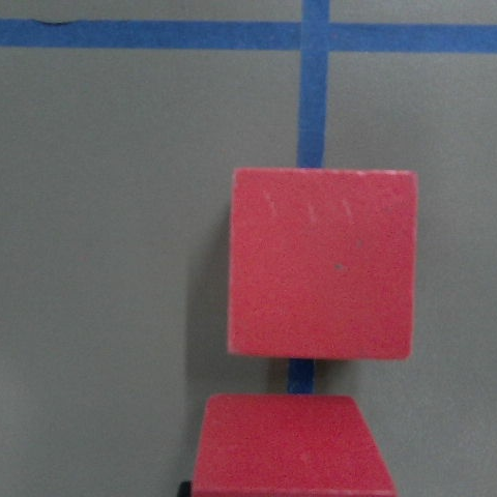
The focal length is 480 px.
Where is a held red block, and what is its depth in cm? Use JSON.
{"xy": [294, 446], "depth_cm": 13.1}
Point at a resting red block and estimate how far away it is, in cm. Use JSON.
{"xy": [324, 265], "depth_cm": 12.9}
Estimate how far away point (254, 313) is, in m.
0.131
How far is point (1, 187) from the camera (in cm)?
18.2
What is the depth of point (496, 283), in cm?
17.6
